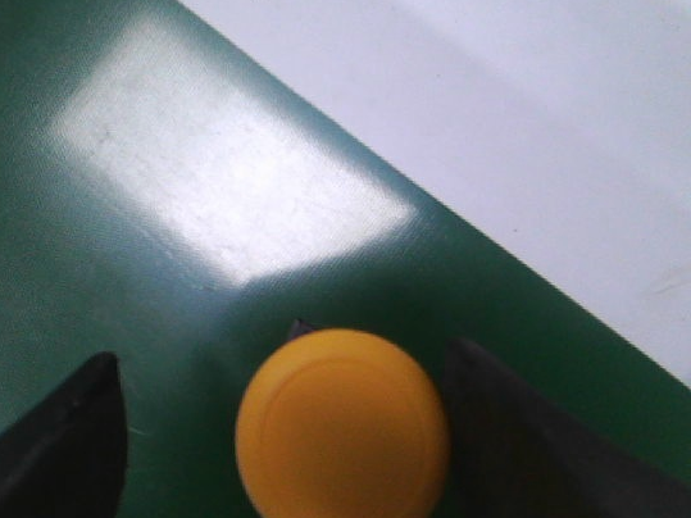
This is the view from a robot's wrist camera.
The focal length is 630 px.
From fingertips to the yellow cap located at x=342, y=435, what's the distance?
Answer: 0.012 m
